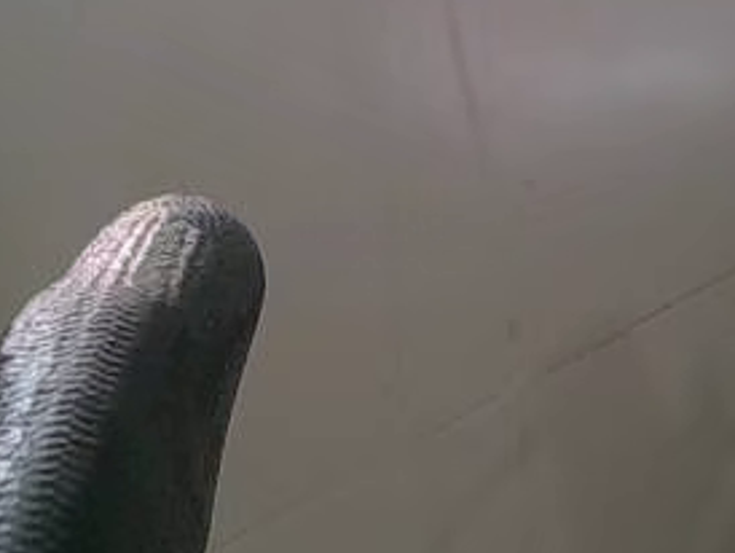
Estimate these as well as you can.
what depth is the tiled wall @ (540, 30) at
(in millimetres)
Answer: Estimated at 405 millimetres.
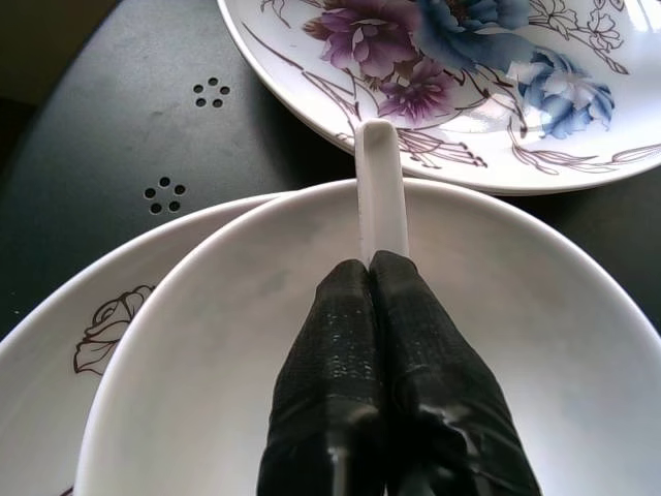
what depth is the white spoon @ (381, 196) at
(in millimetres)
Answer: Estimated at 112 millimetres.
